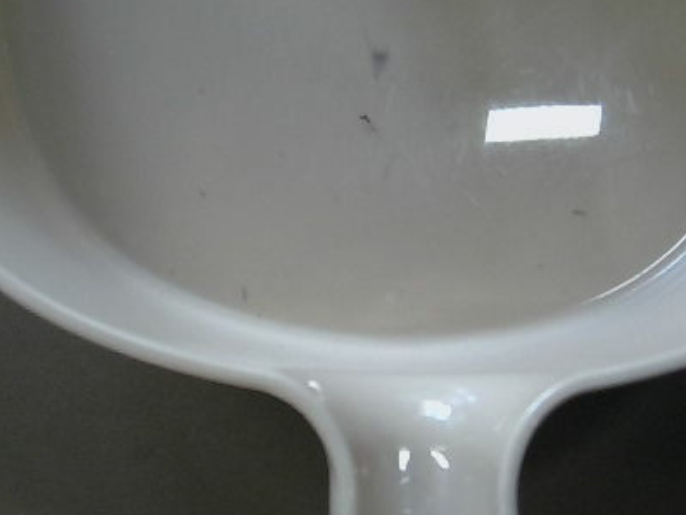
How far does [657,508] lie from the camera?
0.657 ft

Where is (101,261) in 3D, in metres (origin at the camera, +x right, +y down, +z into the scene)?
(-0.058, 0.001, 0.195)

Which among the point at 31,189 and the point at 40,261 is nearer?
the point at 40,261

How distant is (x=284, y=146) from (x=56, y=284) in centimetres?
6.7

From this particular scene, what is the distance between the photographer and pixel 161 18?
0.206 m

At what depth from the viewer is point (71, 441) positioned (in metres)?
0.207

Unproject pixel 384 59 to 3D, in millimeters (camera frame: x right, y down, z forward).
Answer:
(11, -51, 207)

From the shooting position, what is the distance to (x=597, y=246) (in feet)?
0.663

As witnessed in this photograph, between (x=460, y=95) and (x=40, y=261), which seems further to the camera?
(x=460, y=95)

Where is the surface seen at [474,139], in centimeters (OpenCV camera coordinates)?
(3.3, -3.0, 20.4)

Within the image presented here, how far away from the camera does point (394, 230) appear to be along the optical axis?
0.662ft

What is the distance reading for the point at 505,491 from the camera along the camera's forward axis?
126 mm

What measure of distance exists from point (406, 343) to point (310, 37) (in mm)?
82

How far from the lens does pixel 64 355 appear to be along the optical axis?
8.28 inches

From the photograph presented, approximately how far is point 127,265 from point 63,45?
0.189 ft

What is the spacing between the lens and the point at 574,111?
20.4 centimetres

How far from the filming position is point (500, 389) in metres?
0.137

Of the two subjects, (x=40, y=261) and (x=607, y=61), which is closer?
(x=40, y=261)

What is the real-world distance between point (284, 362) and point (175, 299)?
35 millimetres

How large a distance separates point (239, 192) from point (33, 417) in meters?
0.079

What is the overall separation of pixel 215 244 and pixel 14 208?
0.047 metres
